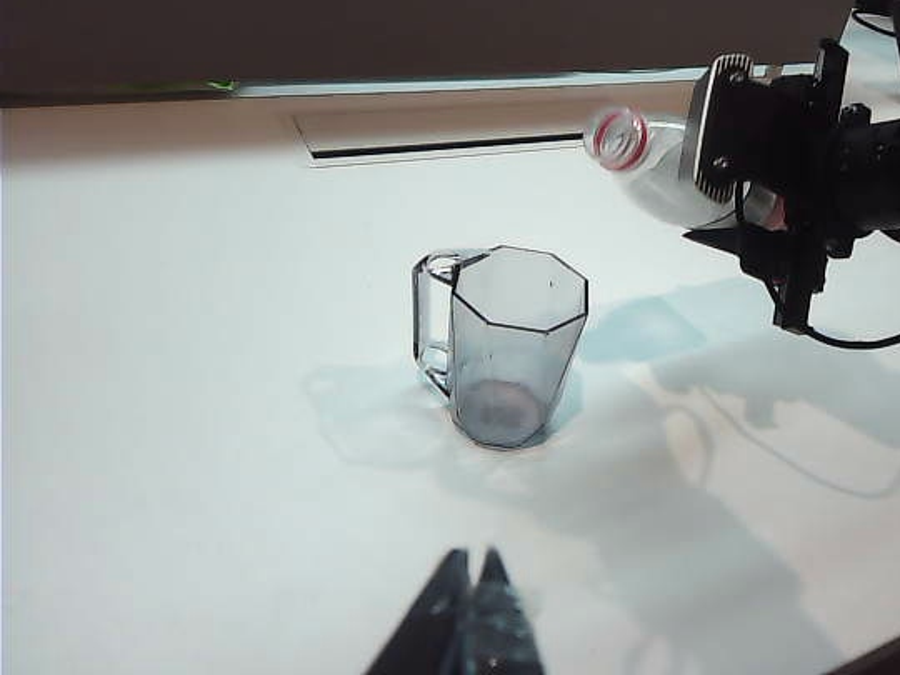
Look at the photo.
**Question:** Are my fingertips within 20 in of the mug?
A: No
B: Yes
**Answer:** B

**Question:** I'd like the distance from the camera to the bottle.
A: 24.6 in
B: 16.1 in
C: 37.4 in
**Answer:** B

**Question:** How far do I shift left or right to line up with the bottle?
A: 2.1 in to the left
B: 2.1 in to the right
**Answer:** B

